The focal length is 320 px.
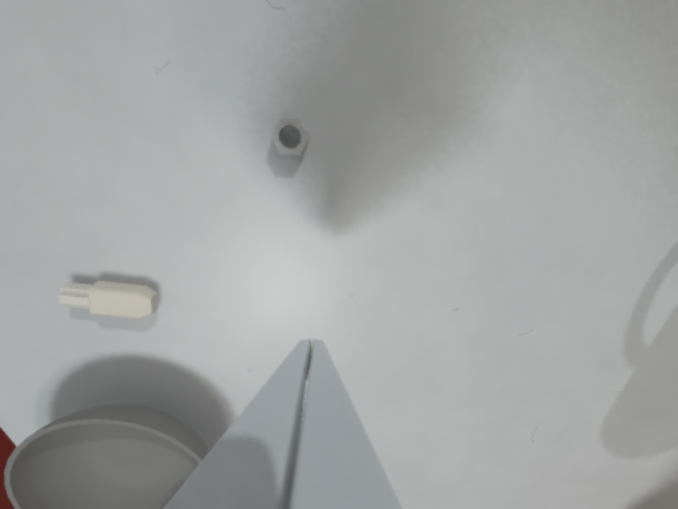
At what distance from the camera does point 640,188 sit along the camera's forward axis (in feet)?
0.602

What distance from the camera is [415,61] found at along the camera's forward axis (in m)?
0.154

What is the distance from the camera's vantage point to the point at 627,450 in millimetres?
262

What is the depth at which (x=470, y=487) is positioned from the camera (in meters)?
0.266

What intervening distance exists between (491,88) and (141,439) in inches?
11.98

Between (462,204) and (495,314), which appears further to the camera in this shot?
(495,314)

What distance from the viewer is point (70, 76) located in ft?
0.483

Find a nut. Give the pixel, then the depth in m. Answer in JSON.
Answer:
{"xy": [278, 137], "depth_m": 0.154}

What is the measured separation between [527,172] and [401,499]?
26.7cm

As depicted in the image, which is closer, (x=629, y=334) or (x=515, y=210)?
(x=515, y=210)

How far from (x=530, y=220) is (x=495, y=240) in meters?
0.022

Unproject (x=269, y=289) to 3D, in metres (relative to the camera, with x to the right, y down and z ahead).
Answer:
(-0.041, 0.021, 0.191)

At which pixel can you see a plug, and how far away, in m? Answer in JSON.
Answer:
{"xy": [110, 298], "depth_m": 0.175}

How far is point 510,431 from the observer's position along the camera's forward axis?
0.246 metres

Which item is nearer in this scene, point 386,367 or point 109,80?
point 109,80

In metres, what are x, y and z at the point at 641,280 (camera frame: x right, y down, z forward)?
(0.193, 0.016, 0.205)

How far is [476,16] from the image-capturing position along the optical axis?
0.149 meters

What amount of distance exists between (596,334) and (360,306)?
0.164 metres

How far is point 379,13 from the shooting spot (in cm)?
14.6

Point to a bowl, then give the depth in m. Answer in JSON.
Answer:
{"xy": [103, 460], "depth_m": 0.225}
